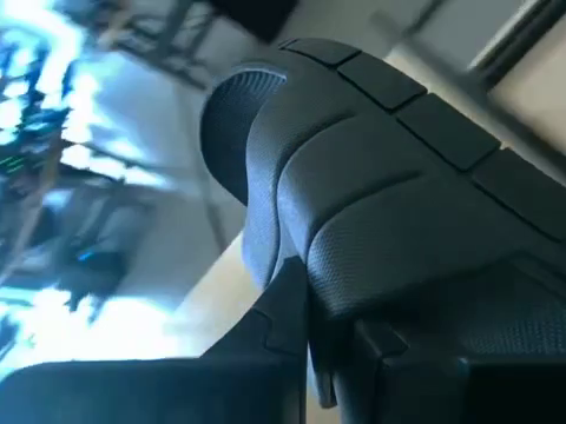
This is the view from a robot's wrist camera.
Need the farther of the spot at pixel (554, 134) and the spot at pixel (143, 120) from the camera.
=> the spot at pixel (143, 120)
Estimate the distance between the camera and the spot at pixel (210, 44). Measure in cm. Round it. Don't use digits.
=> two hundred eighty-nine centimetres
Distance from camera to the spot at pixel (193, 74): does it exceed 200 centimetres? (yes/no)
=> yes
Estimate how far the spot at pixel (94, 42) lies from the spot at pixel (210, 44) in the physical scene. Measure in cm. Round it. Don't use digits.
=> eighty-seven centimetres
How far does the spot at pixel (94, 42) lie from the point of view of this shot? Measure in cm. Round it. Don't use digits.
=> two hundred eighty-eight centimetres
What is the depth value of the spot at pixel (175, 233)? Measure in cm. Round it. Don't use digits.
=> two hundred ninety-two centimetres
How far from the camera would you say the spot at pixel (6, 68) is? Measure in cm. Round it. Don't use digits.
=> two hundred eighty-nine centimetres
